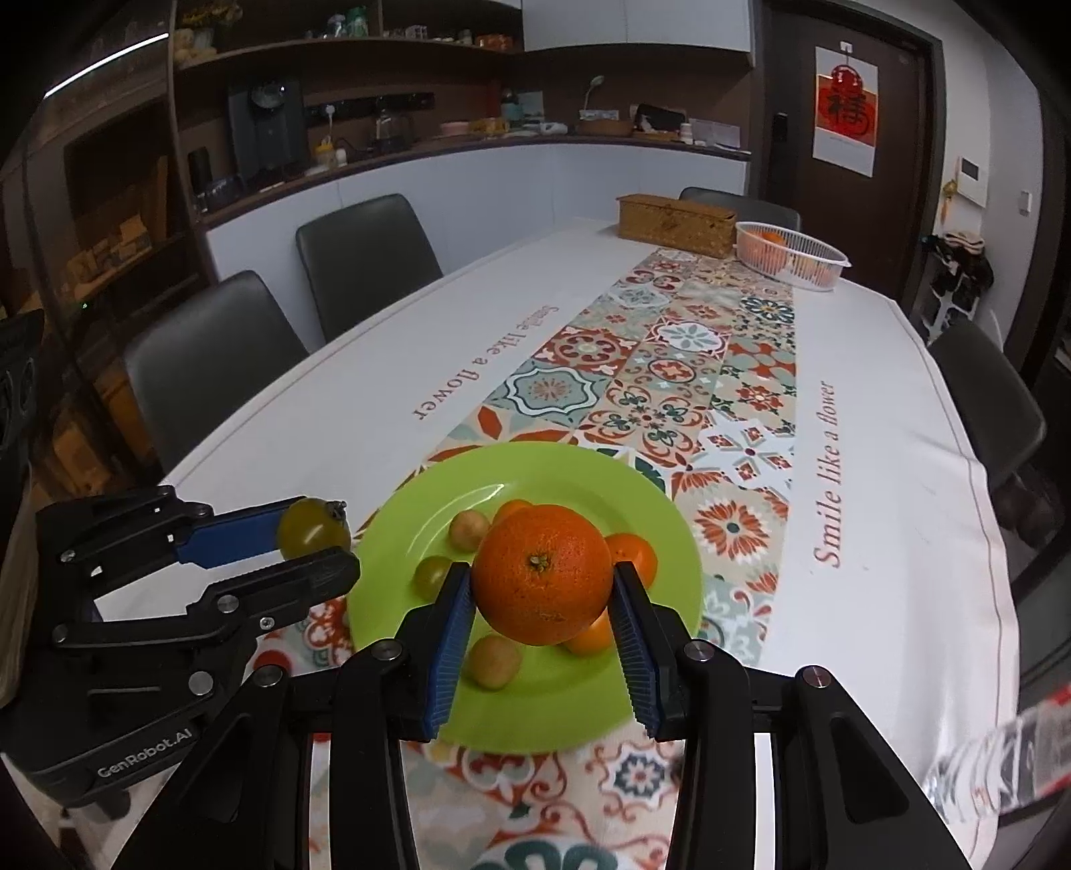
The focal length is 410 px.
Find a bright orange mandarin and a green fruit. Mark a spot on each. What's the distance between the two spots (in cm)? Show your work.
Bright orange mandarin: pixel (541, 566), depth ~ 10.4 cm
Green fruit: pixel (433, 569), depth ~ 23.1 cm
Difference across the image ~ 7.3 cm
Depth difference = 23.1 - 10.4 = 12.7 cm
Straight-line distance = sqrt(difference across the image**2 + depth difference**2) = sqrt(7.3**2 + 12.7**2) = 14.6 cm
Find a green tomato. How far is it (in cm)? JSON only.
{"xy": [314, 524], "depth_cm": 13.0}
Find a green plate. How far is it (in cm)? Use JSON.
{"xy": [563, 699], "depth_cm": 18.7}
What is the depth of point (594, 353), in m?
0.446
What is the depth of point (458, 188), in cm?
115.7
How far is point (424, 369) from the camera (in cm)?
44.2
